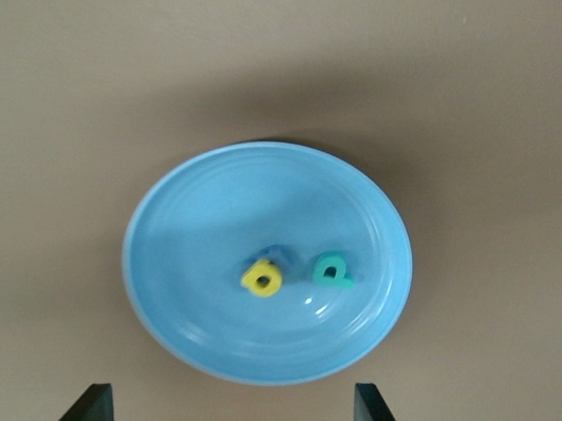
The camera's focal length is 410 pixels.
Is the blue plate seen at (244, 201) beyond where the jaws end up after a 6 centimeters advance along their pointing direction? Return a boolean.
True

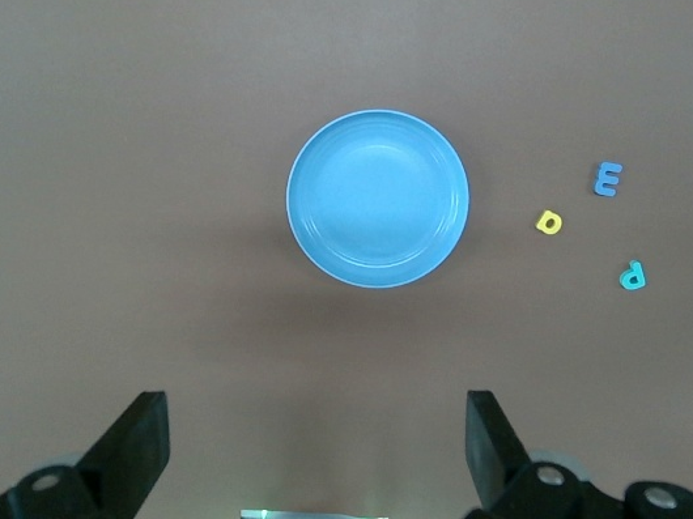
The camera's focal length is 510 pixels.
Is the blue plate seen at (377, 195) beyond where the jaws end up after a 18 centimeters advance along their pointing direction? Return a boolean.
True

